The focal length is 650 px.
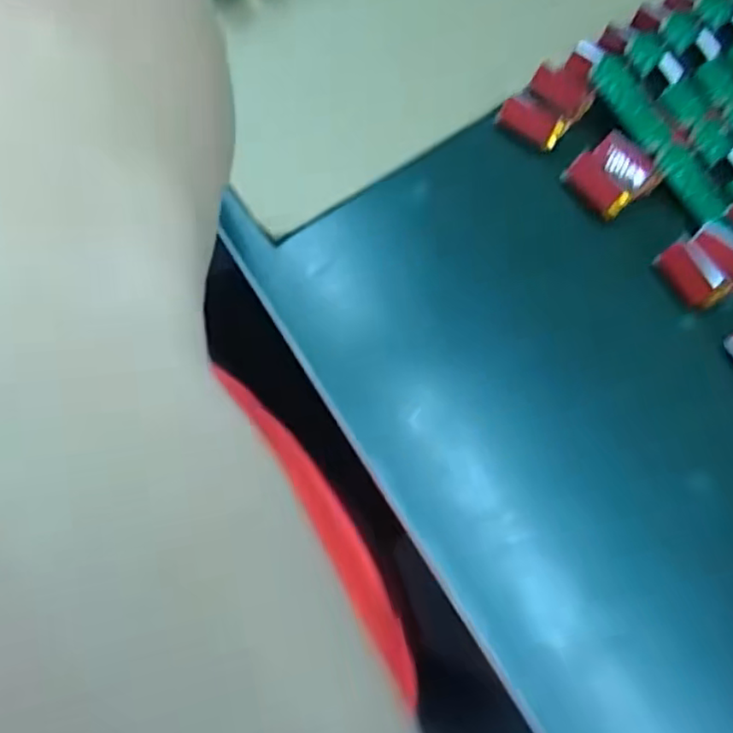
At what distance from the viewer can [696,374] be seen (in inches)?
10.94

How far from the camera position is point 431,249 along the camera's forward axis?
0.983 feet

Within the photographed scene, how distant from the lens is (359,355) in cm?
31.9

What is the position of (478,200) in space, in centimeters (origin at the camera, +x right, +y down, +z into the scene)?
(5.1, -7.6, 29.8)

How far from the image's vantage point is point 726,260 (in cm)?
27.7

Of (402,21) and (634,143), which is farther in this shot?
(402,21)

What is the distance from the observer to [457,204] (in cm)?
29.7

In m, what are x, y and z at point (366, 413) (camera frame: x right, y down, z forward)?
(0.000, 0.023, 0.325)

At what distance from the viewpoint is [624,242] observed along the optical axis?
0.960ft

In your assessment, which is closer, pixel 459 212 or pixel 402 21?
pixel 459 212

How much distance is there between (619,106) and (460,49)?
16.7 centimetres

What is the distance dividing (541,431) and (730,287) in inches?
3.97

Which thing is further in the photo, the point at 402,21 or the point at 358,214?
the point at 402,21

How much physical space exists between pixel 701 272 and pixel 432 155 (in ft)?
0.42

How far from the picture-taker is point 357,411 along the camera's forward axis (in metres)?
0.33

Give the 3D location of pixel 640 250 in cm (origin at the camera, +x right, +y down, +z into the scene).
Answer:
(12.1, -5.1, 28.9)

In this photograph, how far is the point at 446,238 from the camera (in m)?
0.30

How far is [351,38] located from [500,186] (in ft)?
0.51

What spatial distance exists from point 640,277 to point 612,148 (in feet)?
0.20

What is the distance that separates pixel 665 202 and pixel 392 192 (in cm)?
12.3

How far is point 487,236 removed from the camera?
297 mm
